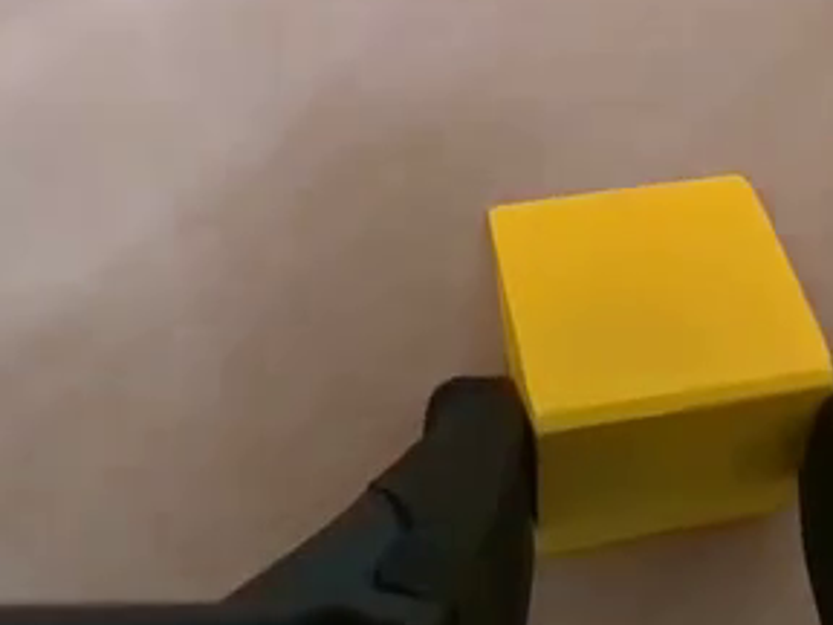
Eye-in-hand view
Q: Give me the width of the small yellow cube, please. (in mm)
A: 29 mm
Q: Looking at this photo, what's the depth of the small yellow cube?
a. 151 mm
b. 87 mm
A: b
